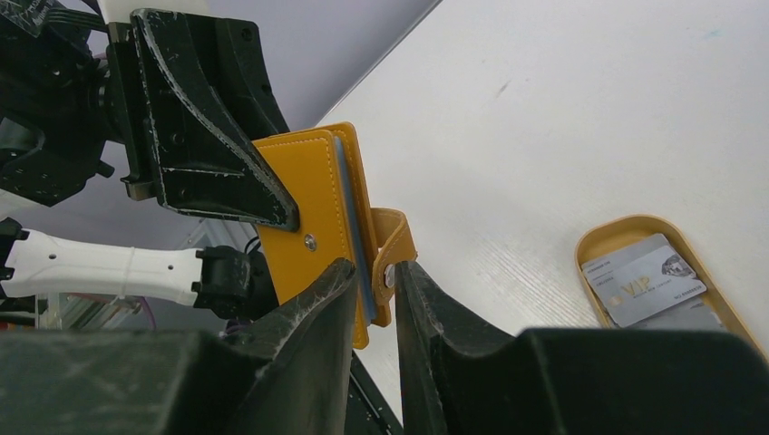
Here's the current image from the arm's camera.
Cropping away the half of the image without the part of the oval tan tray near <631, 228>, which half would be kept, left or right? Answer: right
With col = 1 - int(2 * x / width), which index would the oval tan tray near <631, 228> get, column 1 or column 0? Answer: column 0
